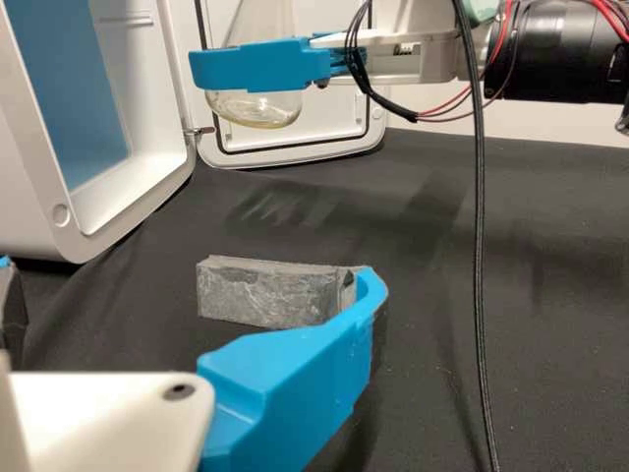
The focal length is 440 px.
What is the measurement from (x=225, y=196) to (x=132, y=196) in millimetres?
104

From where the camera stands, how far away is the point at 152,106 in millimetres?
546

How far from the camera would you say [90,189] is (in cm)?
49.3

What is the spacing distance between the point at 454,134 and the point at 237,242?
426mm

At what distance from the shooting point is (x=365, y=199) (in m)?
0.506

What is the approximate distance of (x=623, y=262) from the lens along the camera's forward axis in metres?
0.379

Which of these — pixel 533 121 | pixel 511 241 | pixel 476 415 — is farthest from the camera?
pixel 533 121

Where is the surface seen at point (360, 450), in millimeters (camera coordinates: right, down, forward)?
(26, 114, 237)

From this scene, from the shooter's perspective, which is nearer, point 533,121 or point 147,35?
point 147,35

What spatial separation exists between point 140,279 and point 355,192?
0.261 metres

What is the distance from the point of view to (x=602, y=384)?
0.269m

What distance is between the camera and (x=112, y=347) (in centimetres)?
31.4

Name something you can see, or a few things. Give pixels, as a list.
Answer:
- flask (257, 103)

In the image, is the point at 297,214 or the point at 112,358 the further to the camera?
the point at 297,214

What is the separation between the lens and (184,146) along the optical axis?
0.562 meters

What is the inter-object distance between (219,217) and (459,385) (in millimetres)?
304

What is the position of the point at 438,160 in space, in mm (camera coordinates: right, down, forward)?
(172, -104, 599)

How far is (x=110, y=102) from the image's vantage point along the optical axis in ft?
1.777
